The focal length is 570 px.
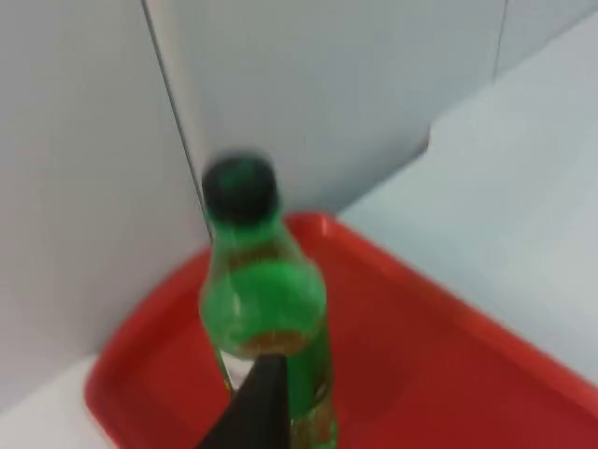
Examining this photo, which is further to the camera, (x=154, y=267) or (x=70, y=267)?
(x=154, y=267)

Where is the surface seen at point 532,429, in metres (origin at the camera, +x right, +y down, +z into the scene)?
(0.156, 0.133, 0.394)

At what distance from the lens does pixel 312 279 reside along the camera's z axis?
0.928 feet

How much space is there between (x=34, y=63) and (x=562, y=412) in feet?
1.294

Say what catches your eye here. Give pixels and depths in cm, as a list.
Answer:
- bottle (265,310): 26.4 cm
- tray (439,354): 43.8 cm

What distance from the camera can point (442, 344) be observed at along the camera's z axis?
1.454ft

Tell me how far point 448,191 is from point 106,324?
0.338 m

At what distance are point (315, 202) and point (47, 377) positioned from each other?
0.885 ft

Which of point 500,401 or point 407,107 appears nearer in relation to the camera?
point 500,401

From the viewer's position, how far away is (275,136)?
45.2 centimetres

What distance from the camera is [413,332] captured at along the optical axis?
45.2 centimetres

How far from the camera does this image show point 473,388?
41.7 cm

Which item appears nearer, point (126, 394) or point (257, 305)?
point (257, 305)

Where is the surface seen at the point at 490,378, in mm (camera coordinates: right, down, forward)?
(137, 105, 421)

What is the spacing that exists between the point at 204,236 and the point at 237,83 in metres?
0.136

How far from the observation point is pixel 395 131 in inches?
22.89

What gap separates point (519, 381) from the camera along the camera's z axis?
0.419 meters

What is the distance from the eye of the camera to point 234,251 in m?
0.248
